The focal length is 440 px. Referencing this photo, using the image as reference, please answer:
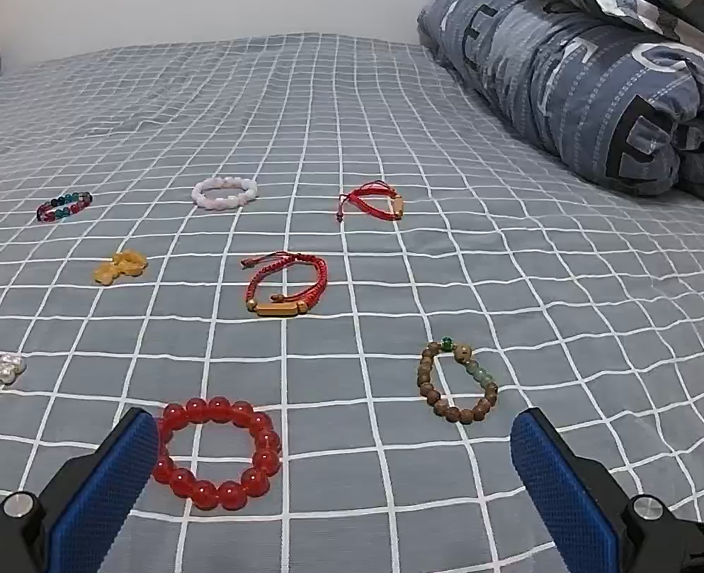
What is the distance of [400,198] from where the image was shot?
44.0 centimetres

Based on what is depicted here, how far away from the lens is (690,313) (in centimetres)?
31.2

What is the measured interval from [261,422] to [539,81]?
64.6 centimetres

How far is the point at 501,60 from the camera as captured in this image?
0.69 m

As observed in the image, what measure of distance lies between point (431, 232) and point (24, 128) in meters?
0.87

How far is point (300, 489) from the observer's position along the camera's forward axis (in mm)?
196

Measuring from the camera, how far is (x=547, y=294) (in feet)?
1.09

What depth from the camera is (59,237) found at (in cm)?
35.6

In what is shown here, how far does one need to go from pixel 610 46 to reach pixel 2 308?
765 millimetres

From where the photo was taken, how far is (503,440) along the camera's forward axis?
0.749ft

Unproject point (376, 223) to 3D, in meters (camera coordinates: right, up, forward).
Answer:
(0.023, 0.060, 0.408)

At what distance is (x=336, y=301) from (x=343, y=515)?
0.16m

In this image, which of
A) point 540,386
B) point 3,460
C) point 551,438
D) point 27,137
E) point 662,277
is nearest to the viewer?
point 551,438

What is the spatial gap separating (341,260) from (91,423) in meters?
0.23

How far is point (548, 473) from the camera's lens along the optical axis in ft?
0.29

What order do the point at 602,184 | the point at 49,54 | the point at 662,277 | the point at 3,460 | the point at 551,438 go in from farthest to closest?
1. the point at 49,54
2. the point at 602,184
3. the point at 662,277
4. the point at 3,460
5. the point at 551,438

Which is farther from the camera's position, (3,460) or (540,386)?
(540,386)

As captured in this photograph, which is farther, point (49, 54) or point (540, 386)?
point (49, 54)

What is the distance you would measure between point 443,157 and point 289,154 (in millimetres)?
214

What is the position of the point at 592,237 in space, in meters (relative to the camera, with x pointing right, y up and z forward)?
(0.248, 0.051, 0.400)

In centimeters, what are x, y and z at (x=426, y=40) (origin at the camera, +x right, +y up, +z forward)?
(22.3, 72.1, 112.3)

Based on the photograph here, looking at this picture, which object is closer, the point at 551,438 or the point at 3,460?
the point at 551,438

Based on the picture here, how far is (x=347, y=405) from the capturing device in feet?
0.81
